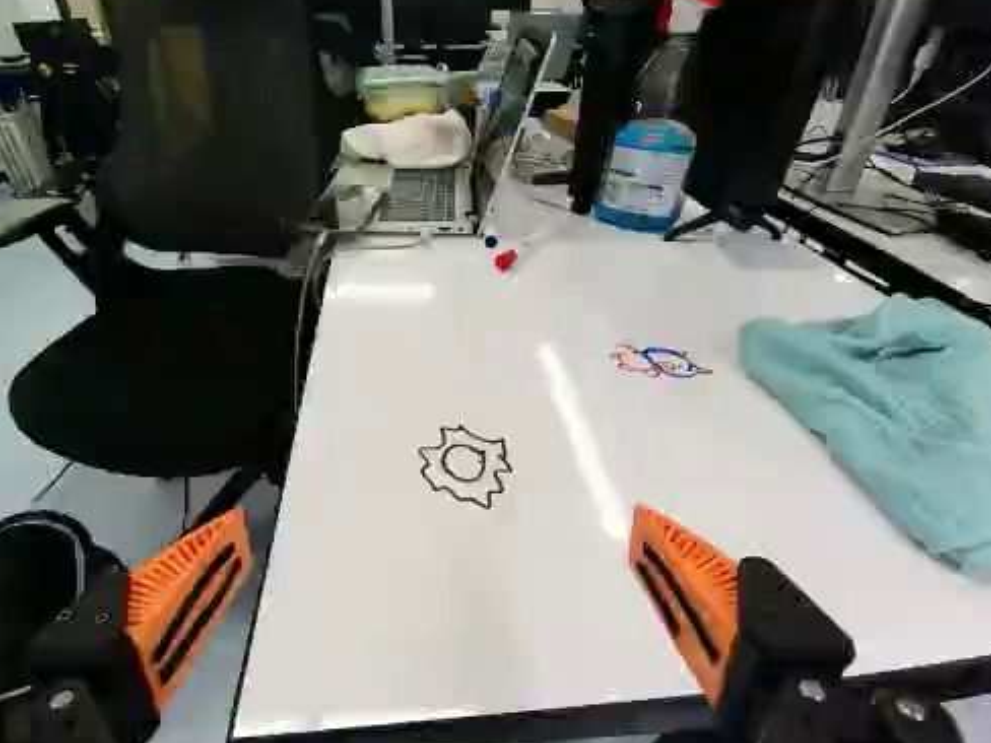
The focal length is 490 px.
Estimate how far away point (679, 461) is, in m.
0.322
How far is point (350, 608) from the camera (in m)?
0.242
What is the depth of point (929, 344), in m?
0.376
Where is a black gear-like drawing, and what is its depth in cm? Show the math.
Location: (466, 463)
Endpoints: (420, 449), (504, 477)
Size in the image = √((504 - 420)² + (477 - 449)²) = 89 px
Actual size ≈ 6.0 cm
Depth = focal length × actual size / size in the image = 490 × 6.0 / 89 = 33.0 cm
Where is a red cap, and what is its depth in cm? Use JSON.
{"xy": [506, 260], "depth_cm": 55.4}
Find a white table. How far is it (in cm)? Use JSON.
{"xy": [403, 662], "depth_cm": 22.0}
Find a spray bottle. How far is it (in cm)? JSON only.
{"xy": [648, 175], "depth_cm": 61.4}
